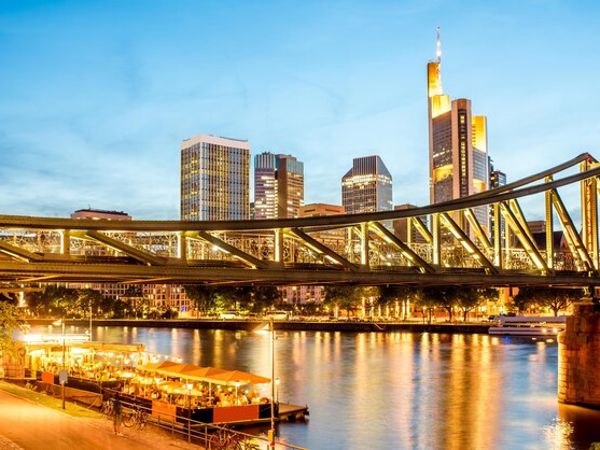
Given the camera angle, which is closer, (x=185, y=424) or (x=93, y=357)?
(x=185, y=424)

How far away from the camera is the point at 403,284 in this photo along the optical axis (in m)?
56.4

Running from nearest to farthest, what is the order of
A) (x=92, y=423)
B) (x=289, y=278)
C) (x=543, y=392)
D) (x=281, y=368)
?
(x=92, y=423), (x=289, y=278), (x=543, y=392), (x=281, y=368)

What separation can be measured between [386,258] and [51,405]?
34852mm

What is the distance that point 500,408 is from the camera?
5274 cm

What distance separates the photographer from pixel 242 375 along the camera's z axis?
45.8 metres

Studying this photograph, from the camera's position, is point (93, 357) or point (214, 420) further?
point (93, 357)

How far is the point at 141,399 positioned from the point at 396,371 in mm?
33887

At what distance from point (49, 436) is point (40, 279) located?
1976cm

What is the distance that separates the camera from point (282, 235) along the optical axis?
48866mm

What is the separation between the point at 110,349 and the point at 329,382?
59.3 ft

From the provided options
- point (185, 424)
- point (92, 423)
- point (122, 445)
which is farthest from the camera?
point (185, 424)

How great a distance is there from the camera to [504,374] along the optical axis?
236 feet

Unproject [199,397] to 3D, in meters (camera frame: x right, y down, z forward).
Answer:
(-5.65, 9.76, 45.50)

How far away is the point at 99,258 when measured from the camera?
43.8 metres

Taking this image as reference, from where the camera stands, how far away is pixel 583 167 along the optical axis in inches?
3104

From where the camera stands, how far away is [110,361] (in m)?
62.2

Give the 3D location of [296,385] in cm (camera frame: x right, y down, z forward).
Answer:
(-26, 1293, 6464)

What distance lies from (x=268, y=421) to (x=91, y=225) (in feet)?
46.6

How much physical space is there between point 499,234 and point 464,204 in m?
4.13

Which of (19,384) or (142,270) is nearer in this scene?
(142,270)

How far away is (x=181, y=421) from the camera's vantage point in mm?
41756

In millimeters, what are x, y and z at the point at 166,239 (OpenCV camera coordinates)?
(-8406, 916, 50792)
